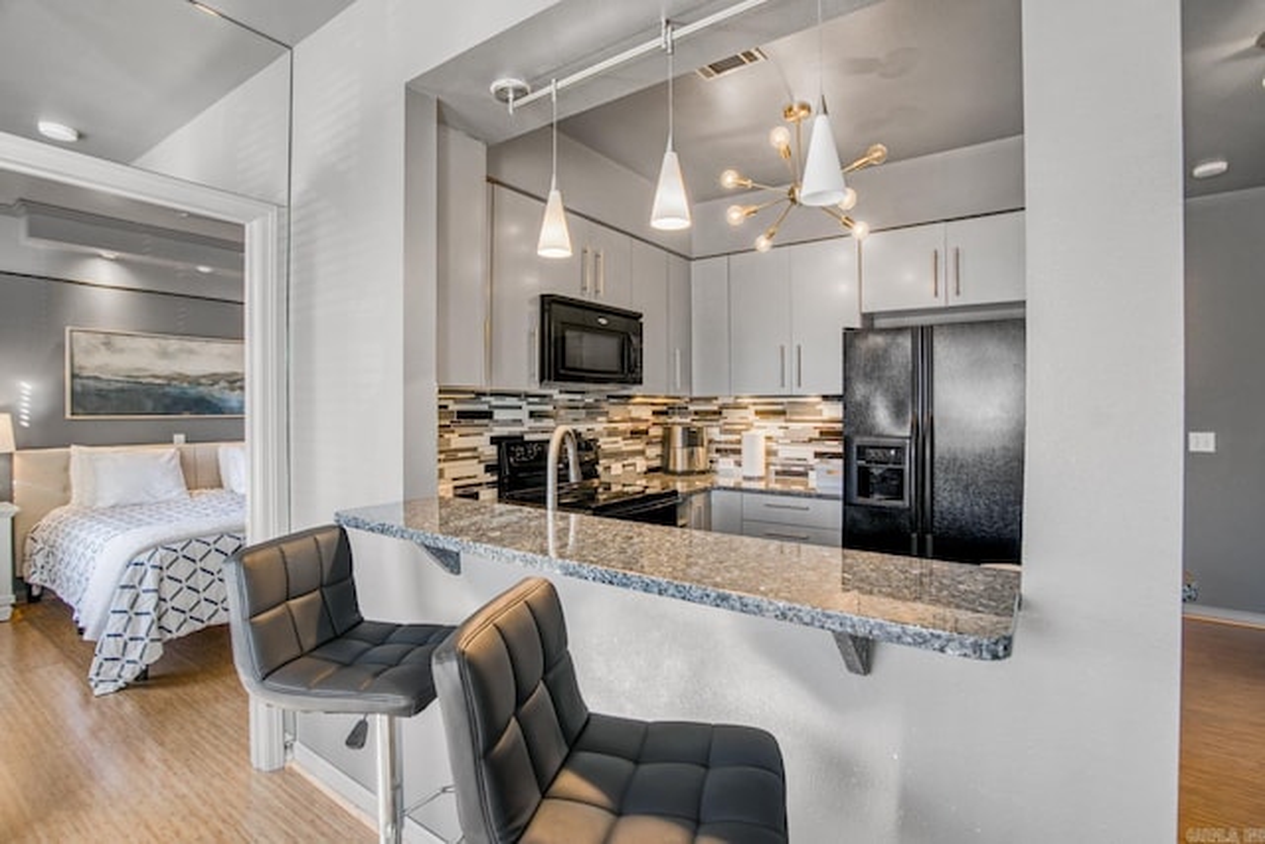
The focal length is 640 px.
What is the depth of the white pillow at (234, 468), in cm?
254.3
